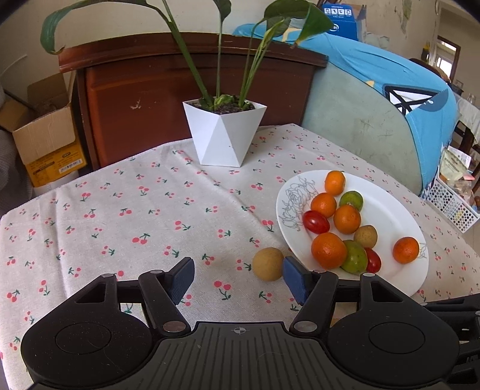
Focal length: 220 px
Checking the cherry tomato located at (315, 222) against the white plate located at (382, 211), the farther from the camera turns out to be the white plate.
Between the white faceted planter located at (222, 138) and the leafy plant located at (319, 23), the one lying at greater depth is the white faceted planter.
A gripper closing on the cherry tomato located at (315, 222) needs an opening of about 20 millimeters.
